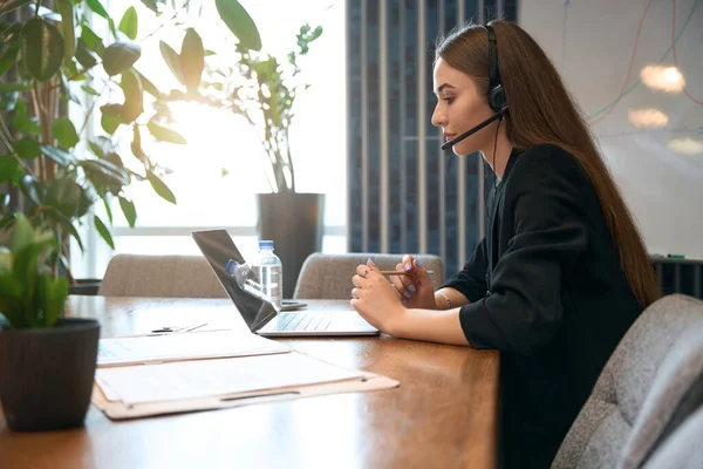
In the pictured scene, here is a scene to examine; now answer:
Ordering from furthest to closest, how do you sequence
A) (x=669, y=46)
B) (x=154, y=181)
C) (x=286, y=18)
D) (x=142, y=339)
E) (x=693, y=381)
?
1. (x=286, y=18)
2. (x=669, y=46)
3. (x=154, y=181)
4. (x=142, y=339)
5. (x=693, y=381)

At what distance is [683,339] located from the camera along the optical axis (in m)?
0.69

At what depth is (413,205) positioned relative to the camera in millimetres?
3582

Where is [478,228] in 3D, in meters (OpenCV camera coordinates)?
(0.60, -0.03, 3.53)

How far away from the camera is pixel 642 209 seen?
3.12 meters

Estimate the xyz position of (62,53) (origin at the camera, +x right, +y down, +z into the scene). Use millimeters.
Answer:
(-505, -316, 1312)

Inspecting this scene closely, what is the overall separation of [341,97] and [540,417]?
2.71m

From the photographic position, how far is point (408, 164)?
11.7 ft

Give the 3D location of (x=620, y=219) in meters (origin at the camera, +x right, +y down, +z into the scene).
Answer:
(0.46, -0.03, 1.29)

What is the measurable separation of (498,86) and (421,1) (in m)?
2.22

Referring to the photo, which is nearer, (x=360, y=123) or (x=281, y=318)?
(x=281, y=318)

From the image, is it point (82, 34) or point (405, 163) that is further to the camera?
point (405, 163)

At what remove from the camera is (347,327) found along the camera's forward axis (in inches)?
52.6

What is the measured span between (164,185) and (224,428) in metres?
1.33

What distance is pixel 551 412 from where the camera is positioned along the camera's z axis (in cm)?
125

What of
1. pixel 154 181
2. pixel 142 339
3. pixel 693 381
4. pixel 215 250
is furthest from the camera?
pixel 154 181

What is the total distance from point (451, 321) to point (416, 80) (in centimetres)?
251

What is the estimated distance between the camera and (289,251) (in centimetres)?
329

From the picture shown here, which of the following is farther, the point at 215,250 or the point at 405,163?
the point at 405,163

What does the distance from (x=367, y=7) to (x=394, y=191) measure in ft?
2.88

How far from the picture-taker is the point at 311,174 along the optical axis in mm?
3793

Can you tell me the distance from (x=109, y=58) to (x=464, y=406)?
1099mm

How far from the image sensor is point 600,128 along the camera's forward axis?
317cm
